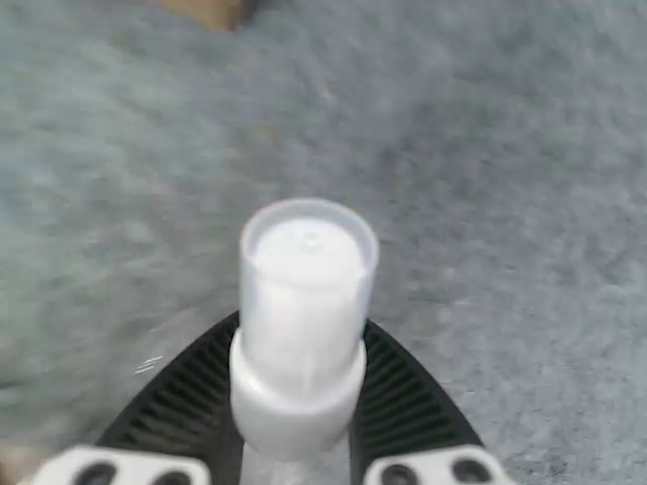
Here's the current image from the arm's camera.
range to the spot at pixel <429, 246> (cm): 23.7
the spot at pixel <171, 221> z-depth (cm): 21.2
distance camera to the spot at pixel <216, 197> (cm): 21.3
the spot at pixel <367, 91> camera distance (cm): 21.6
